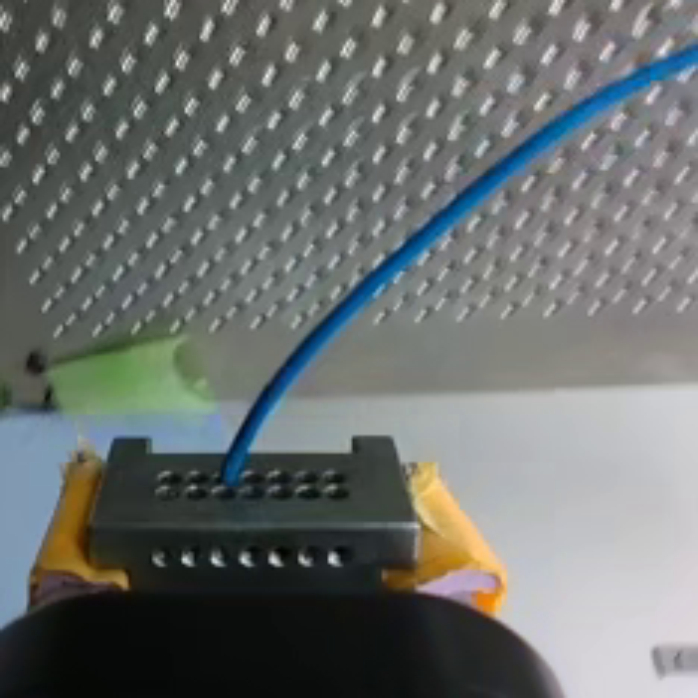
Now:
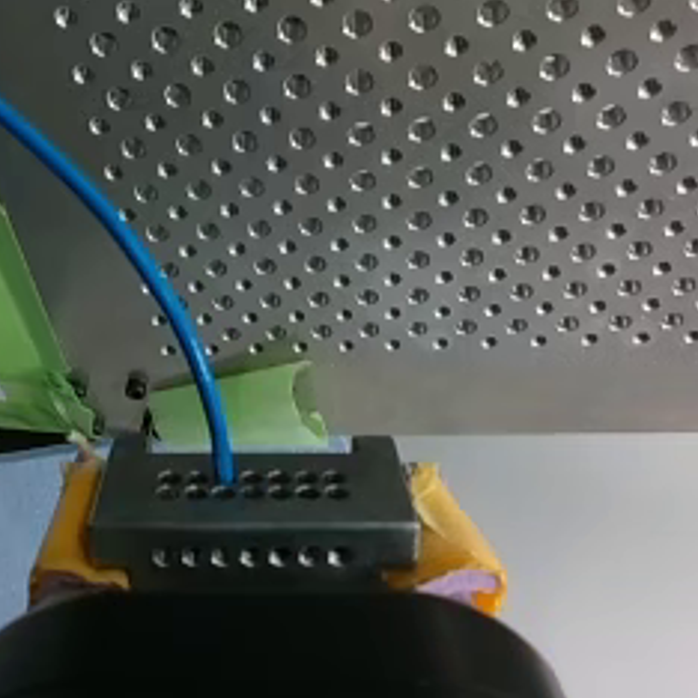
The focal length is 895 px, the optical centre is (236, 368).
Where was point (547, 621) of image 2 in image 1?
hidden
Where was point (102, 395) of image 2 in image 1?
[5, 370]
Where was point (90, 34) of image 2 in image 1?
out of view
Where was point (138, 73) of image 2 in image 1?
[11, 89]
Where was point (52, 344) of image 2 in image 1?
out of view
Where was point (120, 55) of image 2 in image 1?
out of view
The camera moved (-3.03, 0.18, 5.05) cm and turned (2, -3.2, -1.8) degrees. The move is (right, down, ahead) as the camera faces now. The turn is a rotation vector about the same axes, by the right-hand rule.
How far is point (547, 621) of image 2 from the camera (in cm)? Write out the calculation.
Match in image 1: hidden, so can't triangulate
Estimated depth ≈ 81.8 cm
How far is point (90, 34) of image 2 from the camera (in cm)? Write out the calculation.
Match in image 1: out of view, so can't triangulate
Estimated depth ≈ 28.6 cm
